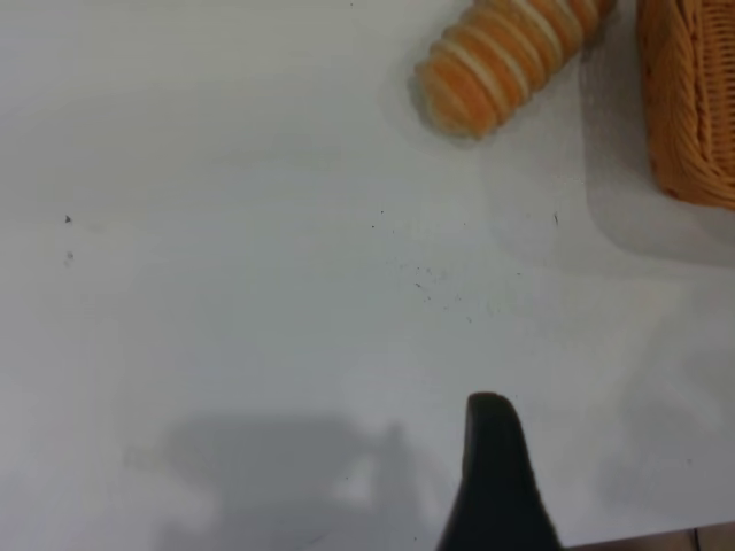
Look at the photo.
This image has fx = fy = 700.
Give the 3D distance separating point (415,418) and the bread seen at (504,57).
A) 20.3 centimetres
B) 40.8 centimetres
A)

what's the real distance point (201,207) to point (44,123)
A) 9.6 centimetres
B) 5.9 centimetres
A)

How far is point (674,328) from point (597,121)?
A) 13.2 centimetres
B) 8.5 centimetres
C) 5.4 centimetres
A)

Can you estimate how far point (671,412) is from point (449,223)?
A) 16.4 centimetres
B) 8.7 centimetres
A)

Please report the distance between the lens and the bread seen at (504,57).
A) 38.6 centimetres
B) 76.1 centimetres
C) 150.1 centimetres
D) 19.6 centimetres
A)

Tell me the distance from the viewpoint to point (674,328).
A) 40.9 centimetres
B) 21.8 centimetres
A)

Range to point (449,223)?
A) 153.0 centimetres
B) 20.9 centimetres
C) 40.6 centimetres
D) 78.8 centimetres
C)

